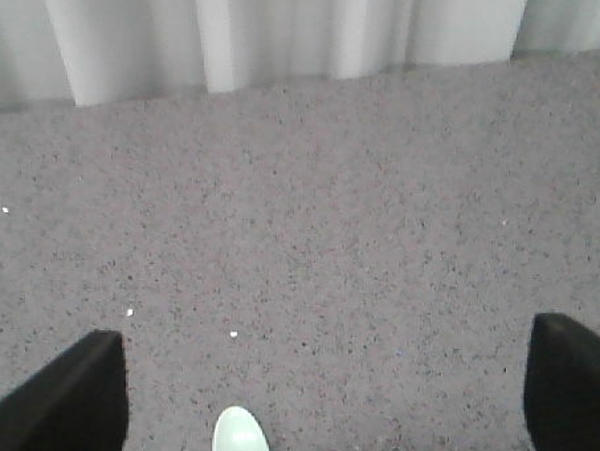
further back: pixel (531, 174) or pixel (428, 297) ... pixel (531, 174)
distant one of pixel (243, 398), pixel (388, 146) ... pixel (388, 146)
pixel (78, 117) z-depth (centimetres) ... 60.5
